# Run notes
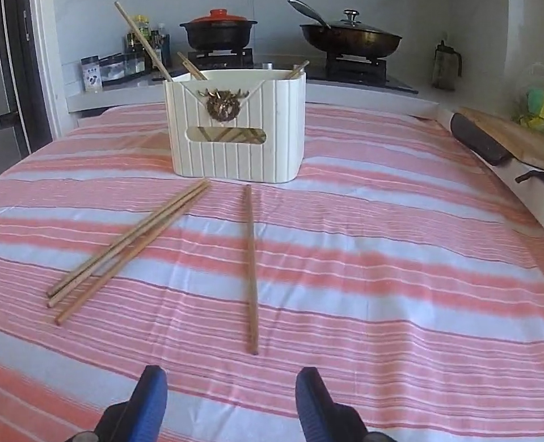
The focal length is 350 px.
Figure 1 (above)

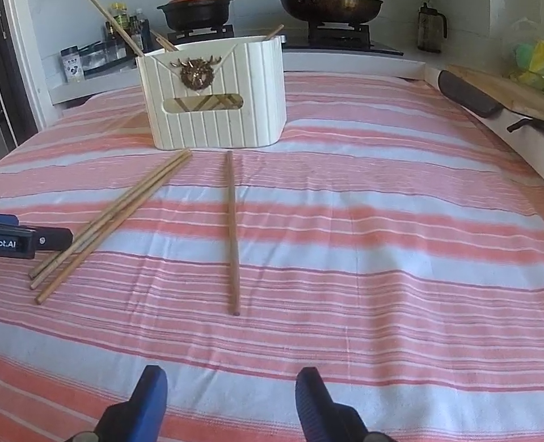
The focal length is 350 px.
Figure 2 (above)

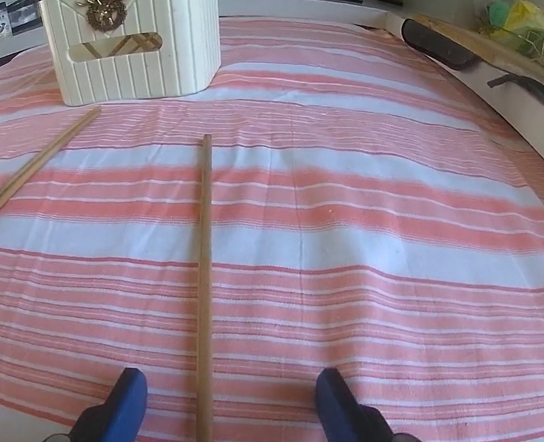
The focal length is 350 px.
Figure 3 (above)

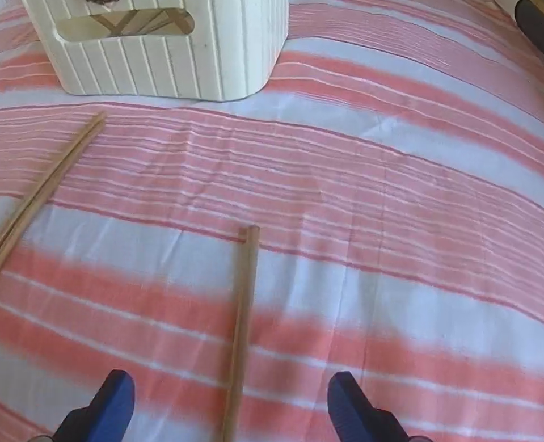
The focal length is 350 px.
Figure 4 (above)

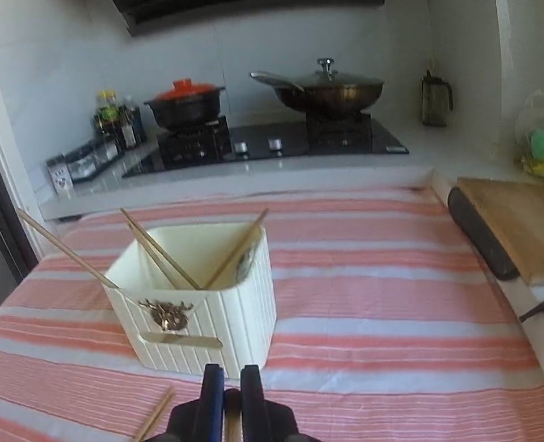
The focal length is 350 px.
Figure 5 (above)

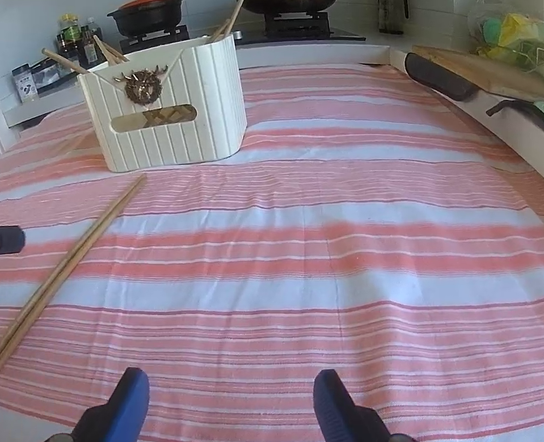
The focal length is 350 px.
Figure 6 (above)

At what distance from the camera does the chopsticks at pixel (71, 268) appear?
0.236 metres.
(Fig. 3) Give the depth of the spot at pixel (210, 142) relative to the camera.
0.238 metres.
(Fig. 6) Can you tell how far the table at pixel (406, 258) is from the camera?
0.224 metres.
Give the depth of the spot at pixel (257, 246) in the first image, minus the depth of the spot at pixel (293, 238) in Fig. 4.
0.144 metres.
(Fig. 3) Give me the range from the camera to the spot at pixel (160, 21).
0.256 metres.
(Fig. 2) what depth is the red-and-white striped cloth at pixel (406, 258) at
0.233 metres.
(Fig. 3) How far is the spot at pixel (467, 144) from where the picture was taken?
0.279 metres.
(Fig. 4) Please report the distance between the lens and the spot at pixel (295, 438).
0.114 metres.
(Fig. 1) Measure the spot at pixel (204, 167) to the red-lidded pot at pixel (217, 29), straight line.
0.779 metres.
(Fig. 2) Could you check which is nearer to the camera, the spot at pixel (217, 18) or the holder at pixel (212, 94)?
The holder at pixel (212, 94).
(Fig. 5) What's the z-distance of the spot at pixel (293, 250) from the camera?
0.569 metres.
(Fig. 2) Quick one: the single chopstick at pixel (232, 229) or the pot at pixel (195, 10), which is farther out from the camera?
The pot.
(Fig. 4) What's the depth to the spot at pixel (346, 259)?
0.155 metres.
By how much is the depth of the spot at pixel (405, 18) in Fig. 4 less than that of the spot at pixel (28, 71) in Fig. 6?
0.462 metres.
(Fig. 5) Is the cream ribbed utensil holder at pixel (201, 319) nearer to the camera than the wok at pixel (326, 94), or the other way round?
The cream ribbed utensil holder.
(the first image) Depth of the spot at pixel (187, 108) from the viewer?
0.389 metres.
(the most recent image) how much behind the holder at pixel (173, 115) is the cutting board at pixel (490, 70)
0.117 metres.
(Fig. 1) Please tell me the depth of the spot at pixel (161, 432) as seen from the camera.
0.148 metres.
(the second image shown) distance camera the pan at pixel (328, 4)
0.850 metres.
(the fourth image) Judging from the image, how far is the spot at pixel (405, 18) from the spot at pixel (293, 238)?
0.292 metres.
